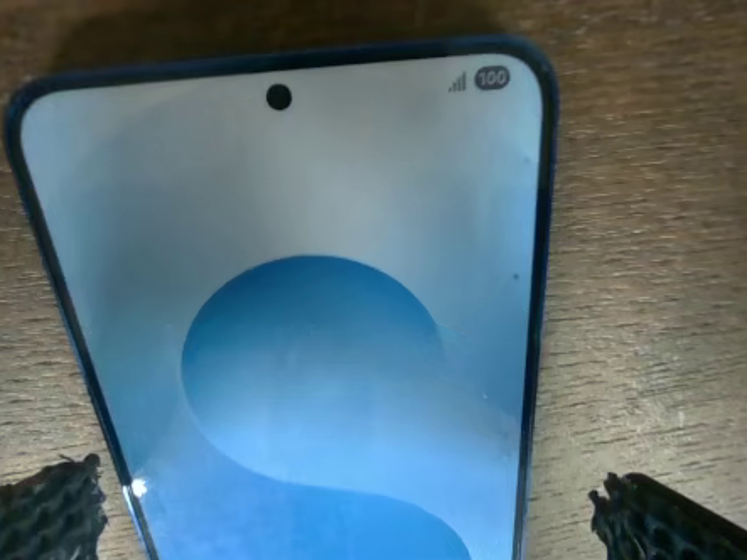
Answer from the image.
Would the hand remain short of the phone at 287,203 following a 0.024 meters forward move along its axis? Nope
Is the phone at 287,203 within 0.03 meters of the gripper's line of approach? Nope
